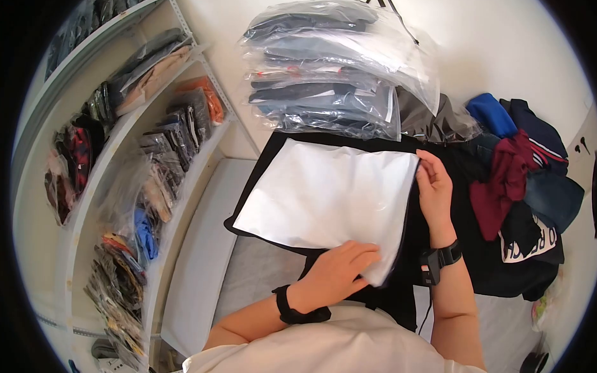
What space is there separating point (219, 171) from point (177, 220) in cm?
74.9

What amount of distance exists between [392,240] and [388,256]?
0.028 m

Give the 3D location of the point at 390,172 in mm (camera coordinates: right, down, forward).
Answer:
(169, -26, 333)

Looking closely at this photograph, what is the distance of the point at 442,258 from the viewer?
25.2cm

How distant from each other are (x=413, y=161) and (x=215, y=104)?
2.980ft

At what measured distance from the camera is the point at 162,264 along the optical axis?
0.593 metres

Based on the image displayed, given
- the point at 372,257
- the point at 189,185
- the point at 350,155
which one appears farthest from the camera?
the point at 189,185

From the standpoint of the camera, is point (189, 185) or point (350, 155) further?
point (189, 185)

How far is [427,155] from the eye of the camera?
0.956ft

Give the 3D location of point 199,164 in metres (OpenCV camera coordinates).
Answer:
(-0.464, -0.106, 0.831)

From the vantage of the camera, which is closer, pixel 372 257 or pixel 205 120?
pixel 372 257

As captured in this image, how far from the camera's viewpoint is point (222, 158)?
1465 millimetres

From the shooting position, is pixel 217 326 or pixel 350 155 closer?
pixel 217 326

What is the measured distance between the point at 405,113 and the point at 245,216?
53.6 centimetres

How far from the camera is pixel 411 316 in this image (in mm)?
449

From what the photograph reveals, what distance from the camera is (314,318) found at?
27.3 centimetres

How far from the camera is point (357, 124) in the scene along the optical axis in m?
0.494

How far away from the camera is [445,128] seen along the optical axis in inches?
16.67

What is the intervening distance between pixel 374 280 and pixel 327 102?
1.260ft

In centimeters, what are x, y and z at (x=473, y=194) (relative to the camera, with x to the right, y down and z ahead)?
(44.9, 1.4, 35.5)

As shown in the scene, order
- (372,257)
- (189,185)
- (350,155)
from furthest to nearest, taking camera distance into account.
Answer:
(189,185)
(350,155)
(372,257)

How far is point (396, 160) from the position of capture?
13.19 inches

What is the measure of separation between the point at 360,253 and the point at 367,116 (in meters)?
0.319
